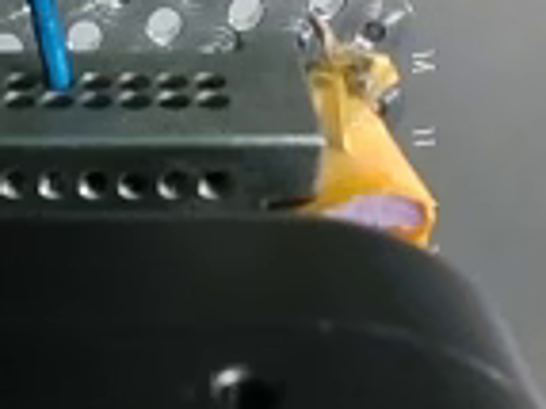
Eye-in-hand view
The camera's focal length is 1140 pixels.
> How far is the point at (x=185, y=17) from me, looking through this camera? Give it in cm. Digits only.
28.6
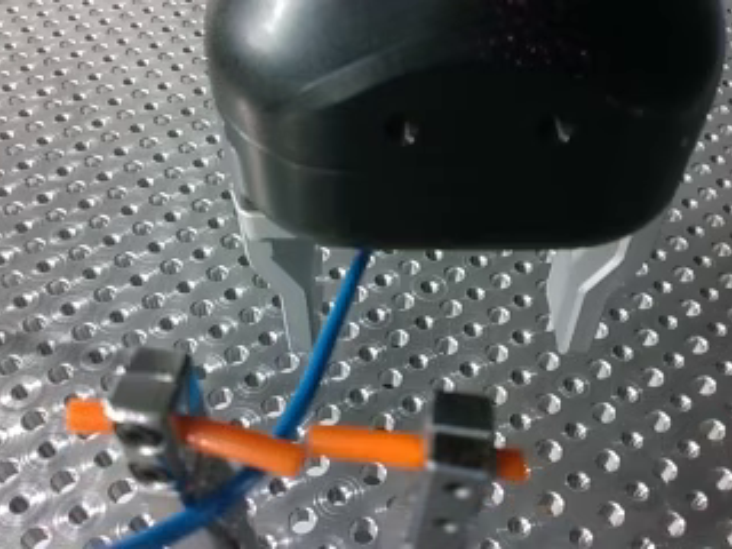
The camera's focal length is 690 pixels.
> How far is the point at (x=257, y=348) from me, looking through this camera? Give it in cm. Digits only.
27.2
